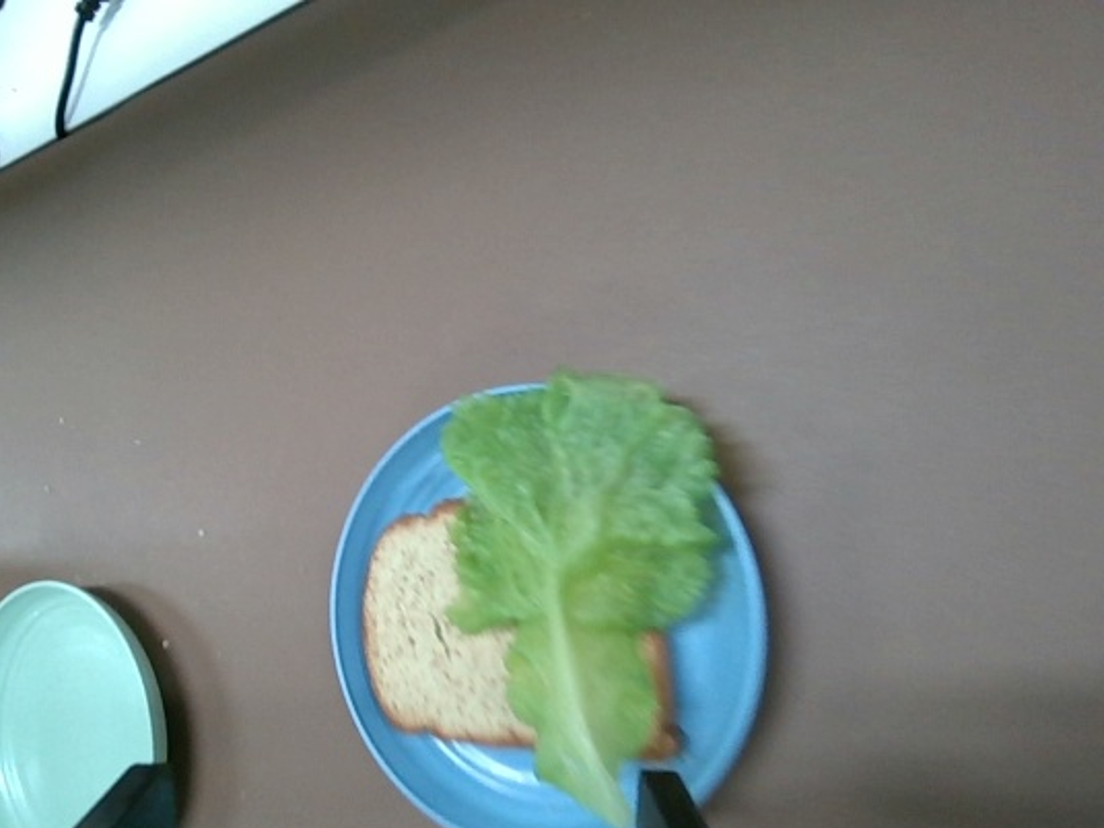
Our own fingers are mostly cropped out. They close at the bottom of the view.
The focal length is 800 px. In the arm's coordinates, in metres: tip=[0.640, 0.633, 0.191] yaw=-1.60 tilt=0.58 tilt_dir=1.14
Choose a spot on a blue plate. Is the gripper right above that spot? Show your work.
Blue plate: at (480, 791)
Going straight down, the gripper lands at: (652, 689)
Error right in the picture ≈ -0.079 m
Error up in the picture ≈ -0.049 m
Picture right, in the arm's axes = (cos(yaw), sin(yaw)) = (cos(-1.60), sin(-1.60)) = (-0.029, -1.000)
Picture up, in the arm's axes = (-sin(yaw), cos(yaw)) = (1.000, -0.029)
Move = error right · picture right + error up · picture up = -0.079 · (-0.029, -1.000) + (-0.049) · (1.000, -0.029) = (-0.047, 0.080) m
New position = tip + move = (0.640, 0.633) + (-0.047, 0.080) = (0.593, 0.713) m
Length of the move = √((-0.047)² + 0.080²) = 0.093 m
Lined up (within 0.02 m)? 0.093 ≥ 0.02, so no
